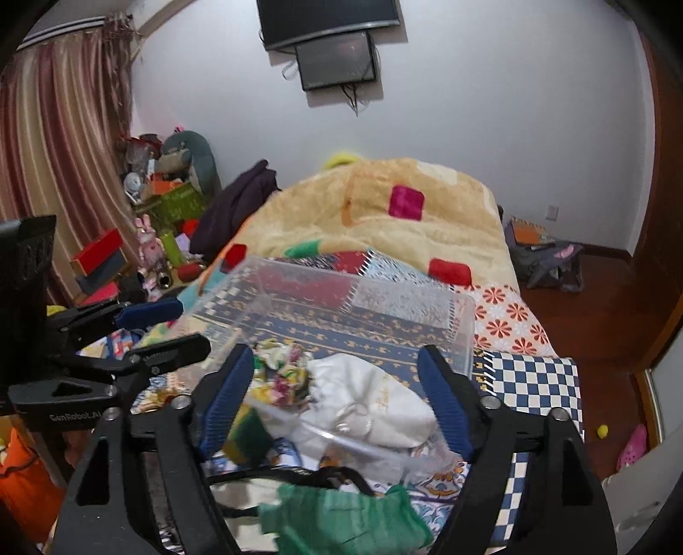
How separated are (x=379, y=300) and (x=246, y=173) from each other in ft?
2.876

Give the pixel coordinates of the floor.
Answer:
(569, 316)

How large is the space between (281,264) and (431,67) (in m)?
1.326

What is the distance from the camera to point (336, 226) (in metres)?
0.637

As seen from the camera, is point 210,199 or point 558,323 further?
point 210,199

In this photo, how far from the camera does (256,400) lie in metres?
0.158

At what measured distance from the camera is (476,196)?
59.8 cm

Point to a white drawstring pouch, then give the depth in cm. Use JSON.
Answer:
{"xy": [371, 401], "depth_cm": 19.3}

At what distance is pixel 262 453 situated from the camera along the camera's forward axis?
0.603 ft

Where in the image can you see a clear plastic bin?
(461, 324)

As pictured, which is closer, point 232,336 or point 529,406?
point 529,406

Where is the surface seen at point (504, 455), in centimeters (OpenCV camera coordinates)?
(4.6, 4.7, 4.9)

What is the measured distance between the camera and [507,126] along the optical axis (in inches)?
37.92

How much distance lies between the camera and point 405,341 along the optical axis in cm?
27.7

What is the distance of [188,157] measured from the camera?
1395 mm

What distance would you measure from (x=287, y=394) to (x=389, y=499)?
0.399ft

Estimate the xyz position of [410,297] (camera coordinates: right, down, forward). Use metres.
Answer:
(0.075, 0.014, 0.249)

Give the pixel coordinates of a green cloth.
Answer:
(341,516)

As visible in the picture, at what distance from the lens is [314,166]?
1.445 m

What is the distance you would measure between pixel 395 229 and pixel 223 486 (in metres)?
0.534

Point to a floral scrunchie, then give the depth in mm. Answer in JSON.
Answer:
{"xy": [283, 366], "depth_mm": 232}

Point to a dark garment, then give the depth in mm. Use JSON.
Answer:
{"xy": [239, 200], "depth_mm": 814}

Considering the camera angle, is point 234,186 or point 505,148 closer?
point 234,186
